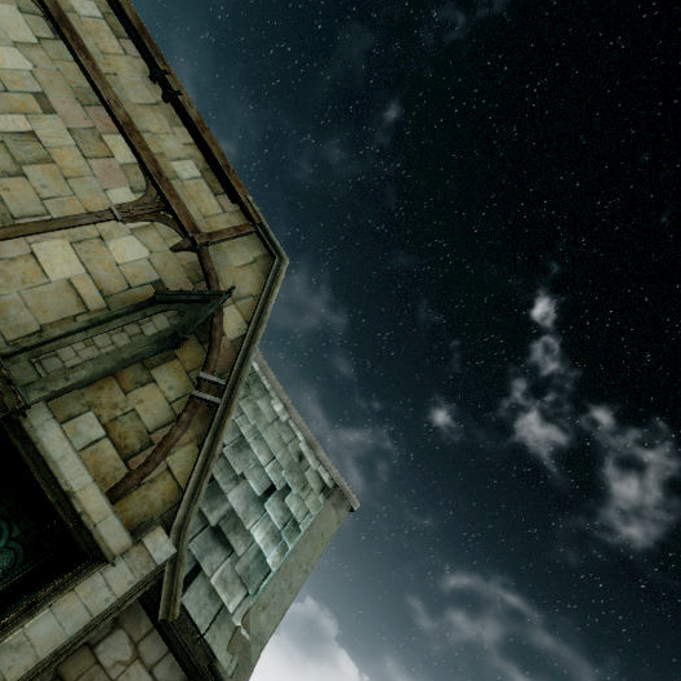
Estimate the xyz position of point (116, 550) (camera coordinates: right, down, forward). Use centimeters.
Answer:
(-345, 320, 630)

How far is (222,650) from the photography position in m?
6.84

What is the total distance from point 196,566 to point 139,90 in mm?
10585

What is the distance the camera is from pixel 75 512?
20.3 ft

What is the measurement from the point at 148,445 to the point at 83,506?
1.33m

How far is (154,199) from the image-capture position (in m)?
9.17

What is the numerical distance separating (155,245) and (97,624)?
6.73 m

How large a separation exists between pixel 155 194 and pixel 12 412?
17.5 ft

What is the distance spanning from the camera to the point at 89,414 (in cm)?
698

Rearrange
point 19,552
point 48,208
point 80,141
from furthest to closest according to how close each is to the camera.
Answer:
point 19,552
point 80,141
point 48,208

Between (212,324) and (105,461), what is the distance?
126 inches

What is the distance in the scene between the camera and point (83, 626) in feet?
18.8

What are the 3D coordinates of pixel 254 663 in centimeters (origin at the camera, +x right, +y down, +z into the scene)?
(-157, 572, 725)

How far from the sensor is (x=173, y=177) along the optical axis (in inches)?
381

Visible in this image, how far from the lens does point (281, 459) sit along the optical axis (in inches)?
408

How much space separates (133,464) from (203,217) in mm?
5678

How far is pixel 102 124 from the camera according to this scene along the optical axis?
9.13 meters

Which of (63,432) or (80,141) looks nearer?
(63,432)

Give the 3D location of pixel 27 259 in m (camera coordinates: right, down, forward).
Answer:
(-5.50, -1.39, 7.32)

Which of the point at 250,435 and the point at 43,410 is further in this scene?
the point at 250,435

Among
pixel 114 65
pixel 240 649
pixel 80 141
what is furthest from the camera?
pixel 114 65

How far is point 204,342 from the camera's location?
8630 mm

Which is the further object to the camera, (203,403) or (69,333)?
(203,403)
